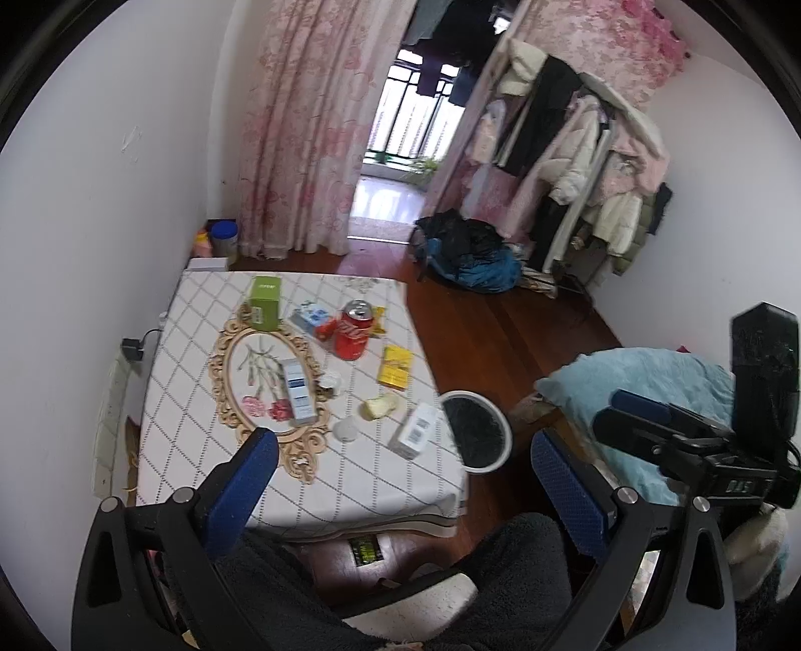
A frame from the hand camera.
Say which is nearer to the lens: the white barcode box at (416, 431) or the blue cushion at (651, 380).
I'd say the white barcode box.
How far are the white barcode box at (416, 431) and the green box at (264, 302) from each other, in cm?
roughly 35.5 cm
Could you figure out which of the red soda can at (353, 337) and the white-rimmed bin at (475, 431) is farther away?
The white-rimmed bin is the farther one.
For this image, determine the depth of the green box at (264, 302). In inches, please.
About 20.5 in from the camera.
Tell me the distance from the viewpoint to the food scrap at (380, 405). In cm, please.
Its depth is about 54.0 cm.
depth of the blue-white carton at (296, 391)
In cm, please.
Maybe 47.6 cm.
